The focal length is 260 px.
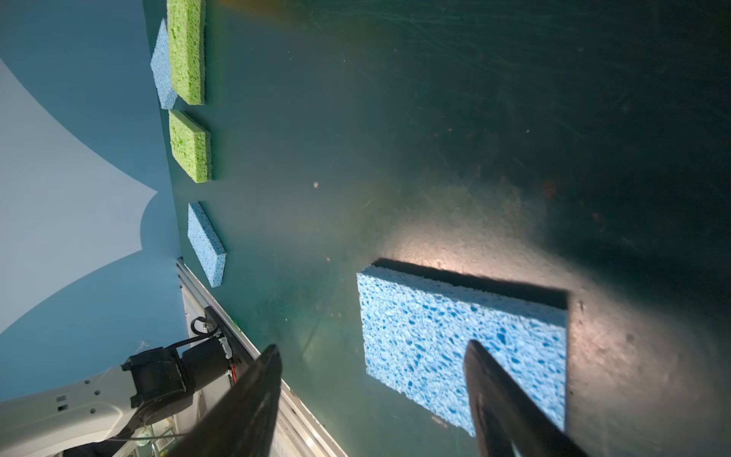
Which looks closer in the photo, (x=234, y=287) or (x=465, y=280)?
(x=465, y=280)

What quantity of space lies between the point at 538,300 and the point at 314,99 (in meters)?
0.19

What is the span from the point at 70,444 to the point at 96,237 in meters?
0.37

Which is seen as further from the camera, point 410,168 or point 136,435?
point 136,435

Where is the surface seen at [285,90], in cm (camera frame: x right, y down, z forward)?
(-7.3, -10.0, 22.9)

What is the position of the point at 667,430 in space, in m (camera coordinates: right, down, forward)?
(0.120, 0.083, 0.103)

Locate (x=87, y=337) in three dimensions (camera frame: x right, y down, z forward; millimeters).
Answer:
(-619, 263, 568)

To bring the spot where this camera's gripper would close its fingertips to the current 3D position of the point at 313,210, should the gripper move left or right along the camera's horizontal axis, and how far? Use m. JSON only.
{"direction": "left", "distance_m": 0.047}

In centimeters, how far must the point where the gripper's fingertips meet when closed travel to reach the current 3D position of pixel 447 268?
8.0

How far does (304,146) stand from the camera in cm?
22.6

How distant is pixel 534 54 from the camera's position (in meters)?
0.11

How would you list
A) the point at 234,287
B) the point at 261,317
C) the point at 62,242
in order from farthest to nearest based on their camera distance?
the point at 62,242 > the point at 234,287 > the point at 261,317

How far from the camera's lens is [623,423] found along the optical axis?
11.2 cm

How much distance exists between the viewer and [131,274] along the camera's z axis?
1.965 feet

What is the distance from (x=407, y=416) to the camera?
0.657ft

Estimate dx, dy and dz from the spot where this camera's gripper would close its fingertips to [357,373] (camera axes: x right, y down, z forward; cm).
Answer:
(-0.8, 8.7, 13.7)

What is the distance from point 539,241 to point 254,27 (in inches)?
11.26

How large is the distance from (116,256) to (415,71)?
29.30 inches

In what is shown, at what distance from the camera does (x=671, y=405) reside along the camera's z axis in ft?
0.33

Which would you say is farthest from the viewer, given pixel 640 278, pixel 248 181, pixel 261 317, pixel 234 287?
pixel 234 287

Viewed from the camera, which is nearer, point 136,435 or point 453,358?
point 453,358

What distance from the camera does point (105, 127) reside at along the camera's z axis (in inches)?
20.03

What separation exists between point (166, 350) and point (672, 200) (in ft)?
1.83

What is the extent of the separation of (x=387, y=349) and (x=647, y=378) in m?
0.13

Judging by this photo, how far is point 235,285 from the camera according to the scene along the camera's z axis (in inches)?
15.72

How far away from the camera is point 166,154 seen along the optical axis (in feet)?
1.92

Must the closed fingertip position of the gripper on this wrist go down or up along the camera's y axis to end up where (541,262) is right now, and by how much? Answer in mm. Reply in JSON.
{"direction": "up", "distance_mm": 27}
